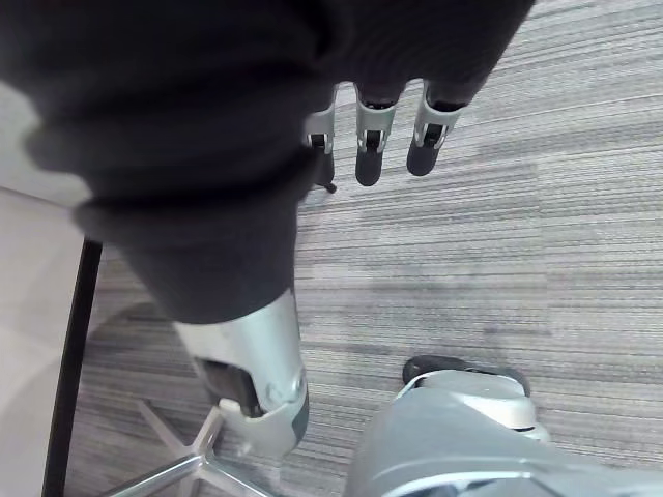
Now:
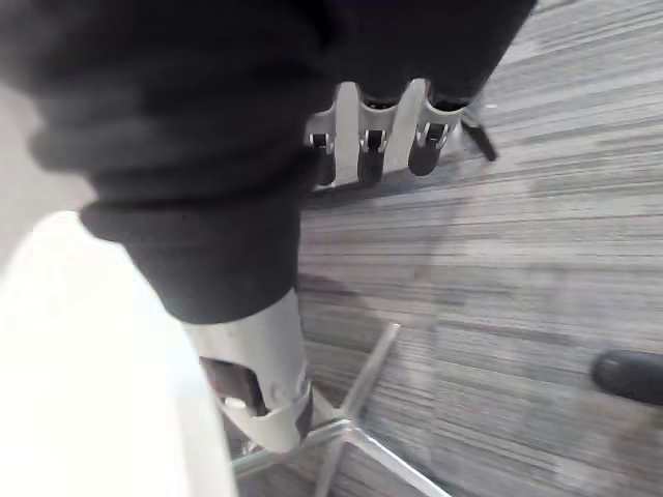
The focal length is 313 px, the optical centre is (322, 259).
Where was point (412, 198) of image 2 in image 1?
hidden
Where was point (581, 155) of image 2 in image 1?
[396, 191]
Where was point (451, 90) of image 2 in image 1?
on the gripper
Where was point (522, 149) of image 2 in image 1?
[354, 183]
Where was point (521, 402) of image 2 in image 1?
[354, 411]
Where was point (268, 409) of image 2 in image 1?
on the gripper
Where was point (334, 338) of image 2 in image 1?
[195, 366]
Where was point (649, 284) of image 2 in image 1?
[441, 299]
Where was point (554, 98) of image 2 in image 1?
hidden
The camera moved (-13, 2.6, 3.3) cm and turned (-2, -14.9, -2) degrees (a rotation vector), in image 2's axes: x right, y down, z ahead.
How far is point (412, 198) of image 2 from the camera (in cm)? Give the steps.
In image 1: hidden, so can't triangulate
Depth: about 69.6 cm
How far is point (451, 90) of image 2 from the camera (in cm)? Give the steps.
In image 1: it moves with the camera, so can't triangulate
Depth: about 7.3 cm
